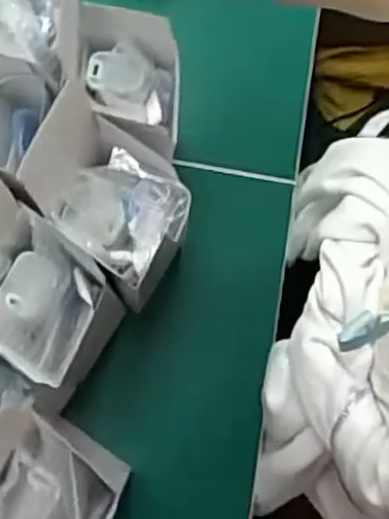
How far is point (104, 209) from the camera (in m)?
0.41
